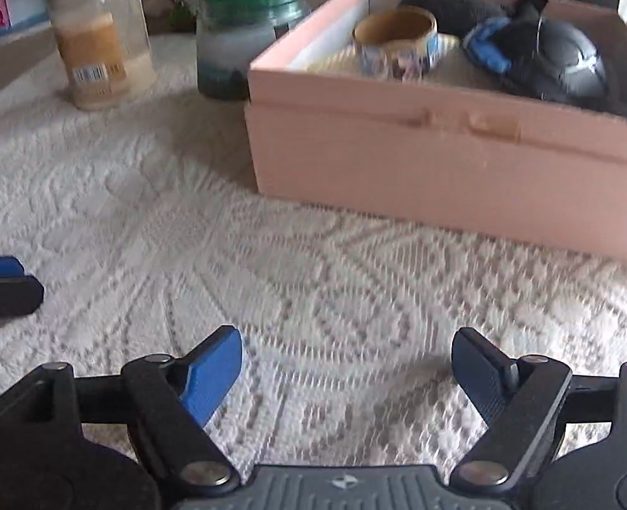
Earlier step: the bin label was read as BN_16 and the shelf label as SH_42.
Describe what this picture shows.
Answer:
An open two-fingered gripper is over a table with a white patterned cloth, with an open pink box holding a roll of tape and dark items, and jars behind it.
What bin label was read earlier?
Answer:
BN_16
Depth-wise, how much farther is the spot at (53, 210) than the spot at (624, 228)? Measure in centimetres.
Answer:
approximately 7.5 centimetres
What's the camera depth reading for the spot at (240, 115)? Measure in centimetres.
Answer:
approximately 29.6 centimetres
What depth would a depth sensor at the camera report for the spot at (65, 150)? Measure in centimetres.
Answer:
approximately 29.2 centimetres
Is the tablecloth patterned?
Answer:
Yes, it is.
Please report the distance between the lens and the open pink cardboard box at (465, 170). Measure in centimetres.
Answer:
approximately 18.2 centimetres
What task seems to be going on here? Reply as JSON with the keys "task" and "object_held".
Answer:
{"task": "unclear; the open gripper is over a table, possibly about to pick something up or having just put something down", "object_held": null}
